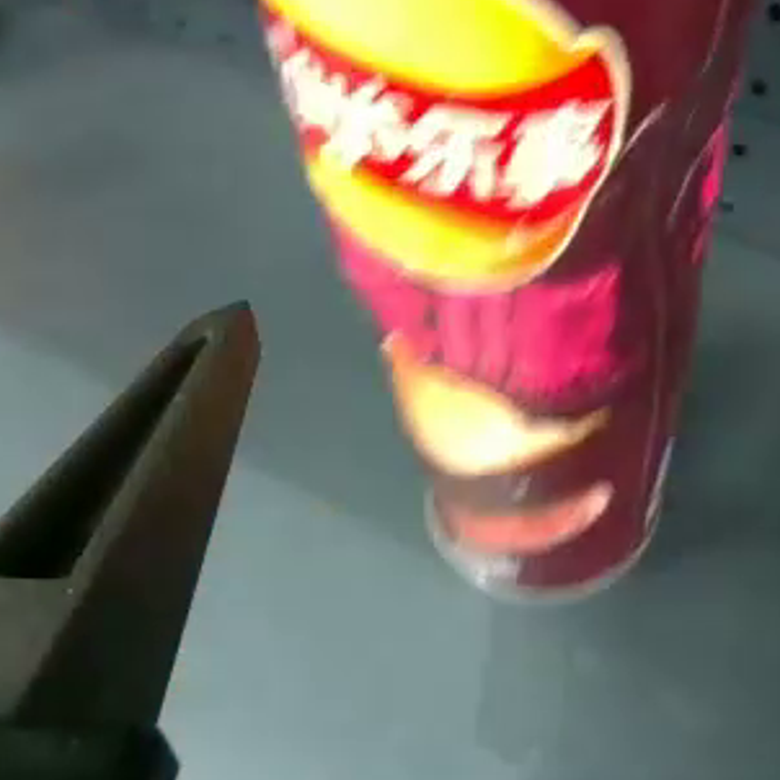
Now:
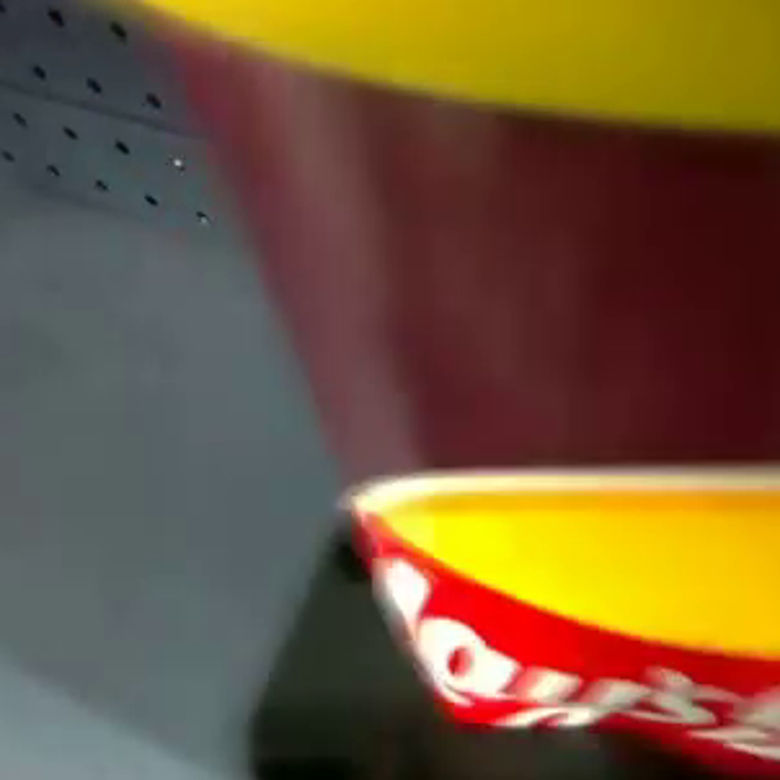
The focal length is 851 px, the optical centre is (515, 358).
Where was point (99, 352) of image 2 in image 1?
[172, 162]
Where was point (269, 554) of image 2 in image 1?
[309, 322]
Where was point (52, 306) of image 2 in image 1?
[133, 123]
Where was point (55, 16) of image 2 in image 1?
out of view
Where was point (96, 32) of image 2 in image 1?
out of view
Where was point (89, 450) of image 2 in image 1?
[161, 236]
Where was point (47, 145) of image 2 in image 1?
out of view
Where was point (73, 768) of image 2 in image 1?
hidden
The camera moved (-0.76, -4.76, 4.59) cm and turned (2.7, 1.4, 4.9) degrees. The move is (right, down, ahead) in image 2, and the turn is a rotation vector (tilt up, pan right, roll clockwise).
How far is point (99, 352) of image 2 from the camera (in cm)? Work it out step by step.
In image 1: (172, 162)
Lens distortion: small
With the camera's turn undone = (172, 162) rotated by (-2.7, -1.4, -4.9) degrees = (137, 233)
Shift in y = 233 − 352 = -119 px
Pixels from centre = 233 − 358 = -125 px
Depth = (focal length × move down − pixels from centre × move ahead) ÷ shift = (851 × (-4.76) − (-125) × 4.59) ÷ (-119) = (-4050.76 − (-573.75)) ÷ (-119) = -3477.01 ÷ (-119) = 29.2 cm
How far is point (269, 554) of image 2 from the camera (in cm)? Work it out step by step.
In image 1: (309, 322)
Lens distortion: small
With the camera's turn undone = (309, 322) rotated by (-2.7, -1.4, -4.9) degrees = (286, 381)
Shift in y = 381 − 554 = -173 px
Pixels from centre = 381 − 358 = 23 px
Depth = (focal length × move down − pixels from centre × move ahead) ÷ shift = (851 × (-4.76) − 23 × 4.59) ÷ (-173) = (-4050.76 − 105.57) ÷ (-173) = -4156.33 ÷ (-173) = 24.0 cm
